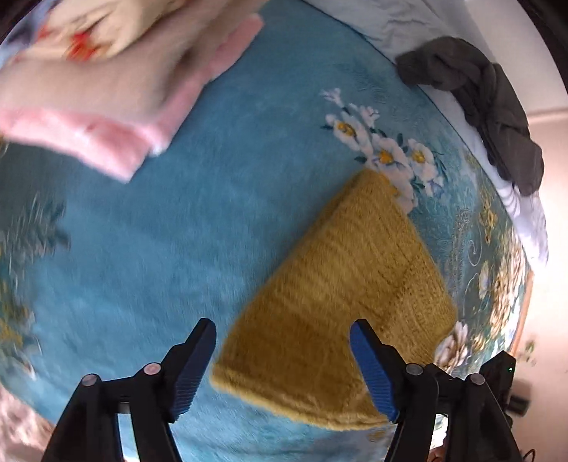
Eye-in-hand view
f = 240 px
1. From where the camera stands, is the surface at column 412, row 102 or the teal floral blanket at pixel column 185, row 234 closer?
the teal floral blanket at pixel column 185, row 234
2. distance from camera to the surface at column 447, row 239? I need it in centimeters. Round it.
about 34 centimeters
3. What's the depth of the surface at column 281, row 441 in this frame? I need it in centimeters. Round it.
about 22 centimeters
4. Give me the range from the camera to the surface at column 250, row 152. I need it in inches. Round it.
about 8 inches
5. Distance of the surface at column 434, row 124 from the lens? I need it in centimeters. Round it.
about 34 centimeters
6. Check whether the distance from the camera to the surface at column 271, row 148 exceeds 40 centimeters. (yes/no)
no
